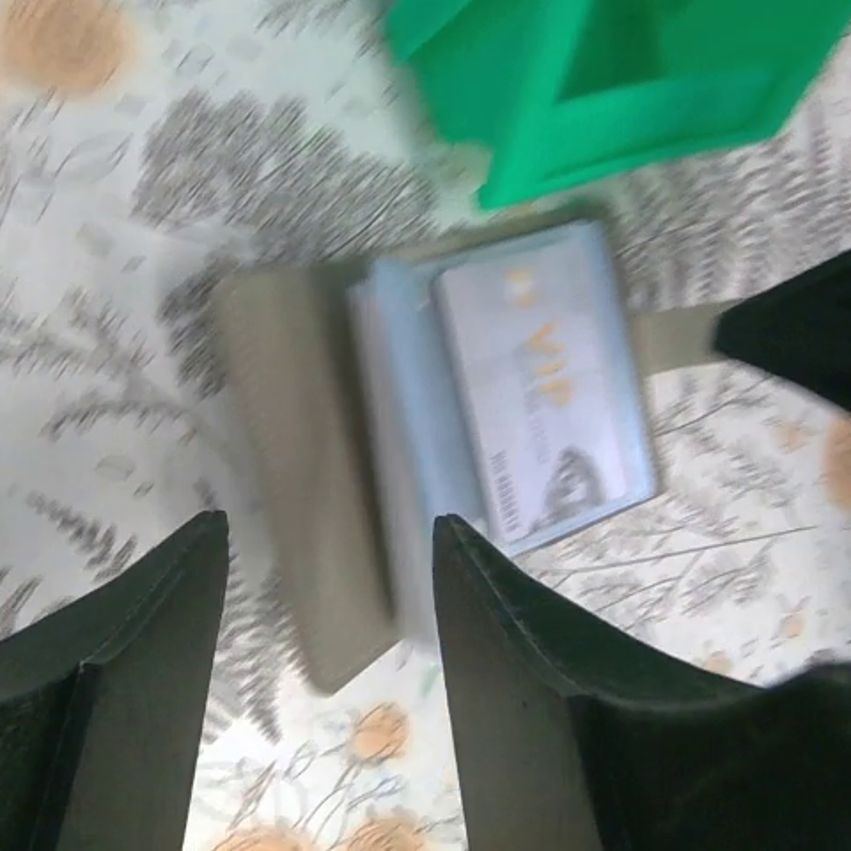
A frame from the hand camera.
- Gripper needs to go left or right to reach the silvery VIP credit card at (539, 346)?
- Hmm, right.
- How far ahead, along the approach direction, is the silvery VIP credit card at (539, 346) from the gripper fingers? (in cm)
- It's 9.2 centimetres.
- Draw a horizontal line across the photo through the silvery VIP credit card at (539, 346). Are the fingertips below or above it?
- In the photo, the fingertips are below the silvery VIP credit card at (539, 346).
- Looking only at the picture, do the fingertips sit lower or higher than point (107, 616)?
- The fingertips are higher in the picture.
